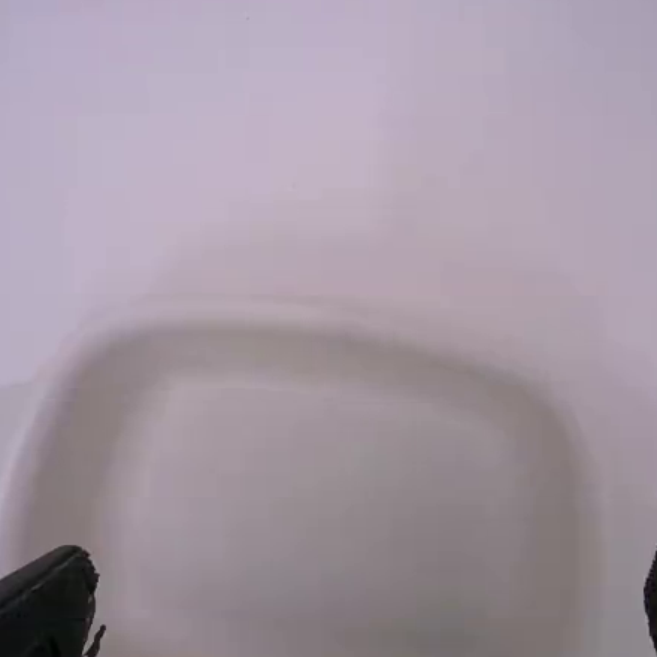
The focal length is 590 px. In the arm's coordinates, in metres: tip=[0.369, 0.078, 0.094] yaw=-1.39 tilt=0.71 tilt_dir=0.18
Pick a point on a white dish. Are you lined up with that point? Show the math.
White dish: at (320, 508)
Spot straight below the gripper: (376, 544)
Error right in the image ≈ -0.021 m
Error up in the image ≈ 0.013 m
Image right, in the arm's axes = (cos(yaw), sin(yaw)) = (cos(-1.39), sin(-1.39)) = (0.180, -0.984)
Image up, in the arm's axes = (-sin(yaw), cos(yaw)) = (0.984, 0.180)
Move = error right × image right + error up × image up = -0.021 × (0.180, -0.984) + 0.013 × (0.984, 0.180) = (0.009, 0.023) m
Goal = tip + move = (0.369, 0.078) + (0.009, 0.023) = (0.378, 0.101) m
Length of the move = √(0.009² + 0.023²) = 0.025 m
Lined up (within 0.02 m)? 0.025 ≥ 0.02, so no
